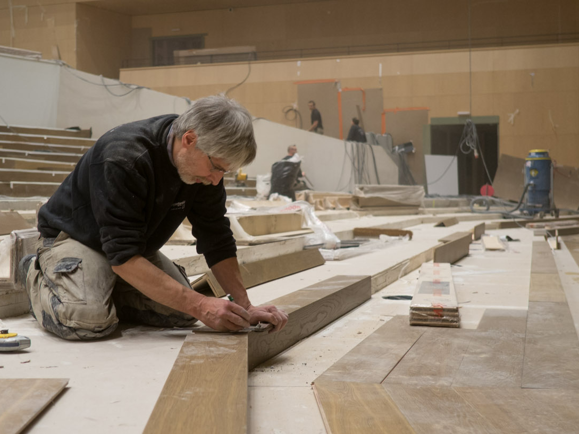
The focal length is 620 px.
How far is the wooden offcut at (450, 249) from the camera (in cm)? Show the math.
Endpoints: (433, 249), (469, 248)
Physical span ≈ 24.9 cm
Apparent span = √((469 − 433)² + (249 − 248)²) = 36 px
Distance from the camera = focal length × physical span / apparent span = 620 × 24.9 / 36 = 428.8 cm
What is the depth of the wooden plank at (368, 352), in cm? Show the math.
Endpoints: (325, 381), (406, 315)
Physical span ≈ 28.0 cm
Apparent span = √((406 − 325)² + (381 − 315)²) = 104 px
Distance from the camera = focal length × physical span / apparent span = 620 × 28.0 / 104 = 166.9 cm
